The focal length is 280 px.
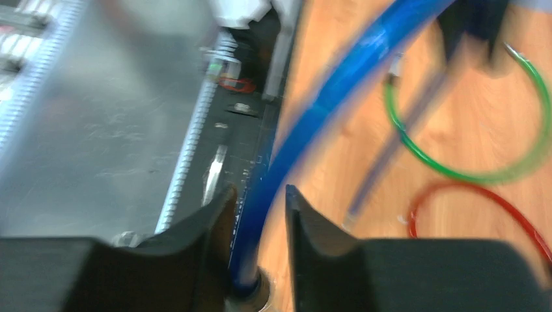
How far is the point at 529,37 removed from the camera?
0.55 metres

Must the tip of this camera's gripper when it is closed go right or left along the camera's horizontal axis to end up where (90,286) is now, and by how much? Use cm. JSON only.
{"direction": "left", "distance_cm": 2.0}

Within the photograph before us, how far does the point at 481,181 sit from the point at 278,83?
0.39m

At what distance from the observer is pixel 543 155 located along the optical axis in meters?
0.47

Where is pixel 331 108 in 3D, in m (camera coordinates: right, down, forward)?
(0.019, -0.015, 0.093)

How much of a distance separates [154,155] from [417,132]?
1.536ft

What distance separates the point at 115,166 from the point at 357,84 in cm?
50.5

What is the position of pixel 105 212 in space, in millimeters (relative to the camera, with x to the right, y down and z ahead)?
(-281, 98, 466)

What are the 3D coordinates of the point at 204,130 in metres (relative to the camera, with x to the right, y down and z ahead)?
(-0.125, -0.044, 0.506)

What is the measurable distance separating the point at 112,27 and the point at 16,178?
0.35 meters

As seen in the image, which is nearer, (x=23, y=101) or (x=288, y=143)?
(x=288, y=143)

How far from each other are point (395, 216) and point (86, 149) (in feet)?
1.80

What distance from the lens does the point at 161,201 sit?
469 millimetres

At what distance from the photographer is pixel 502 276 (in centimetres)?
3.1

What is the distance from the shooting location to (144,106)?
528 millimetres

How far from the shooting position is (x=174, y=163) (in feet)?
1.60

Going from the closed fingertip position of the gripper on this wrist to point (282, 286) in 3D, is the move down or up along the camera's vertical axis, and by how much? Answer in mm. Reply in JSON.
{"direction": "down", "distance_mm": 183}

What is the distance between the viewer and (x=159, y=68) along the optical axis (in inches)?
21.80

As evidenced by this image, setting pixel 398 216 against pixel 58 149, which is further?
pixel 58 149

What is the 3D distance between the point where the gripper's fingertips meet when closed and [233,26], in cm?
32.6

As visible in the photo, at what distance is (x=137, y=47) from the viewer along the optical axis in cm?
57.2

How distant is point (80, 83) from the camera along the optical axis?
21.61 inches

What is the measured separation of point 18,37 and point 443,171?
2.886 feet

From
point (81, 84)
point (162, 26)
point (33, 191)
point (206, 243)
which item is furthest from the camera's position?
point (162, 26)

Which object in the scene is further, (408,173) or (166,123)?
(166,123)

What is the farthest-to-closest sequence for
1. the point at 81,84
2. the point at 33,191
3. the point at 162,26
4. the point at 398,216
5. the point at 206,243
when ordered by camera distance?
1. the point at 162,26
2. the point at 81,84
3. the point at 33,191
4. the point at 398,216
5. the point at 206,243

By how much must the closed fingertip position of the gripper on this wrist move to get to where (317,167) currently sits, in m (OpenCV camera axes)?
(0.082, 0.003, 0.332)
